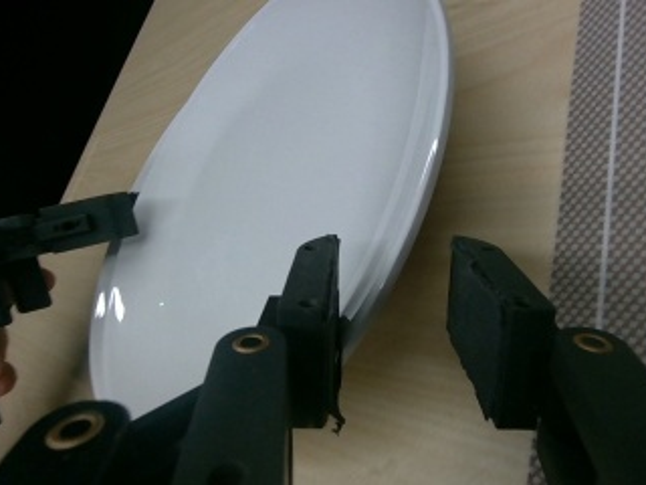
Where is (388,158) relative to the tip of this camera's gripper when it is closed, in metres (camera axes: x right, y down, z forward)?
(0.003, -0.033, 0.026)

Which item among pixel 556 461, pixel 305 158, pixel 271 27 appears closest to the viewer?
pixel 556 461

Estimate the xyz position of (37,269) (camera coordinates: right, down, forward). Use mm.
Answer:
(-150, 14, 242)

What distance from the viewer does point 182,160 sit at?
249mm

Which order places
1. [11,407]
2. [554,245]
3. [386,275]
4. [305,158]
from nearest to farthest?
1. [386,275]
2. [554,245]
3. [305,158]
4. [11,407]

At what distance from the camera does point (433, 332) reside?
0.130 metres

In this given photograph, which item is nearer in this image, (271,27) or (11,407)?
(271,27)

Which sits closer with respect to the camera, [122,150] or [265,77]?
[265,77]

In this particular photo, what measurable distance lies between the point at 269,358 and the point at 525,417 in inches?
1.69

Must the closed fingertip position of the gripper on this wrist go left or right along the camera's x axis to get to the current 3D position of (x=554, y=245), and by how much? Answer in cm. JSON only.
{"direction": "right", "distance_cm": 4.5}

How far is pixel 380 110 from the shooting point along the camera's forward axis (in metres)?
0.152

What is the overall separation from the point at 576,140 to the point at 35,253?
0.778ft

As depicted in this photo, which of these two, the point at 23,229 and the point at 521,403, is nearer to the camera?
the point at 521,403

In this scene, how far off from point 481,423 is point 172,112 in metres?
0.327

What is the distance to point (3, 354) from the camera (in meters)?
0.228

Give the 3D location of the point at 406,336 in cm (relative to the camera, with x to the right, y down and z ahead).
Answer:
(2.6, 2.9, 13.5)

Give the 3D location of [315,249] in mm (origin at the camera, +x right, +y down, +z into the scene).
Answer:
(-1, 1, 93)

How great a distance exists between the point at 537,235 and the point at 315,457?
0.321ft

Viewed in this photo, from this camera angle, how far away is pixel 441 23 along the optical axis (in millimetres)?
99

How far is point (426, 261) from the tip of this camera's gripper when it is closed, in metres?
0.033

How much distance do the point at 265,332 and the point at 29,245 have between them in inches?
7.82

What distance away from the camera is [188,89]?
1.143 feet

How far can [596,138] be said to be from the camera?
11.6cm

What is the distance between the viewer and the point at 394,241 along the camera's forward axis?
92 millimetres

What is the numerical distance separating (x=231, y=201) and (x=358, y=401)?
11.9cm

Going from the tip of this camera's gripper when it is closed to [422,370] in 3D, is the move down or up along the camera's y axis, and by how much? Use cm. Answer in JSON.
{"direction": "down", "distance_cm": 3.1}

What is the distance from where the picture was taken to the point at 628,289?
98 mm
